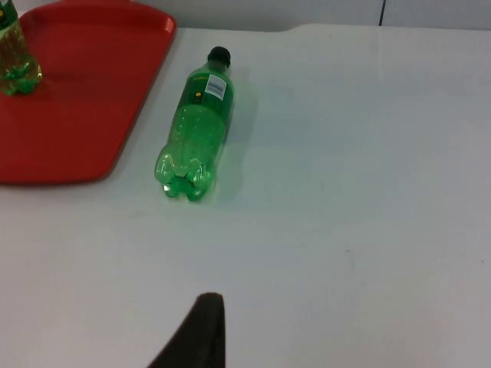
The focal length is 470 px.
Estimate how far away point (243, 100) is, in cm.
61.8
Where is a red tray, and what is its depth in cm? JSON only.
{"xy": [100, 50], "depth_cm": 70.2}
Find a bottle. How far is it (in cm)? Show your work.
Location: (186, 161)
Opposite edges: (174, 115), (225, 132)
Size in the image = sqrt((225 - 174)**2 + (132 - 115)**2) = 54 px
True size ~ 6.0 cm
Distance from the camera = focal length * true size / size in the image = 470 * 6.0 / 54 = 52.2 cm
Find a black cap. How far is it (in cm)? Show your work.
Location: (219, 54)
Opposite edges: (210, 52), (230, 58)
Size in the image = sqrt((230 - 210)**2 + (58 - 52)**2) = 21 px
True size ~ 2.7 cm
Distance from the camera = focal length * true size / size in the image = 470 * 2.7 / 21 = 60.4 cm
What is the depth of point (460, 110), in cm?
58.9
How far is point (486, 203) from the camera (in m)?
0.493
